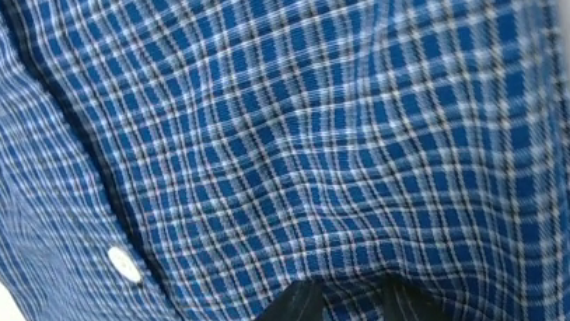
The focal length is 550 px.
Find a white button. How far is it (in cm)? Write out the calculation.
Location: (123, 265)
Endpoints: (109, 248), (142, 281)
Size in pixels = sqrt((142 - 109)^2 + (281 - 248)^2) = 47 px
Physical size ≈ 1.7 cm
Distance from the camera = focal length * physical size / size in pixels = 550 * 1.7 / 47 = 19.9 cm
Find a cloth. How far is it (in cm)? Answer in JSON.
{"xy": [301, 93], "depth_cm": 13.5}
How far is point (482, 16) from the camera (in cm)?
10.1
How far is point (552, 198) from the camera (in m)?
0.109
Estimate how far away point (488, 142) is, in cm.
11.0
